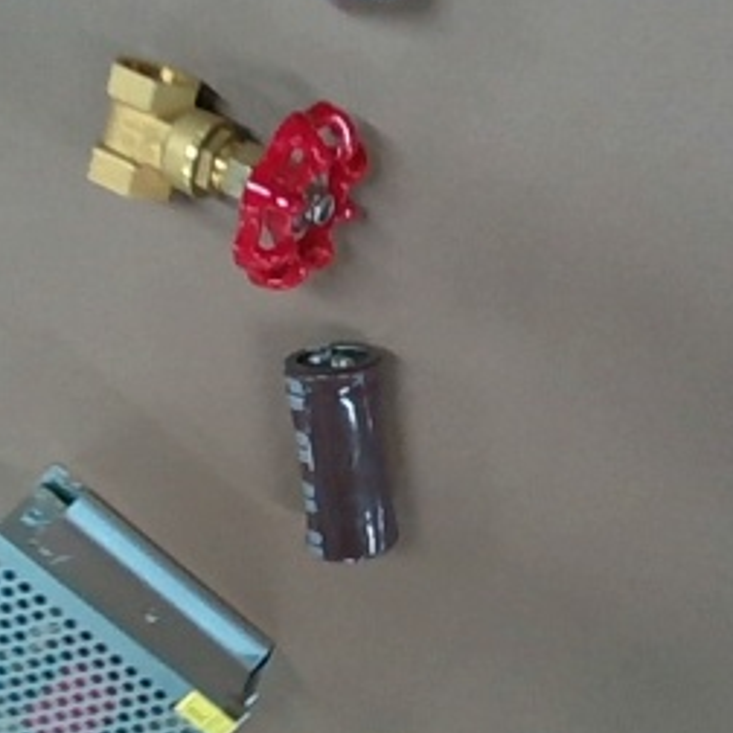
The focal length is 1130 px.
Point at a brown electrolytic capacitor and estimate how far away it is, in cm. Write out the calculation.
Location: (335, 382)
Edges: (334, 344), (348, 558)
Size in pixels = √((348 − 334)² + (558 − 344)²) = 214 px
Physical size ≈ 6.6 cm
Depth = focal length × physical size / size in pixels = 1130 × 6.6 / 214 = 34.9 cm
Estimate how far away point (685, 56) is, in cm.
30.7
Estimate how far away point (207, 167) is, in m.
0.306
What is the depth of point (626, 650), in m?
0.377
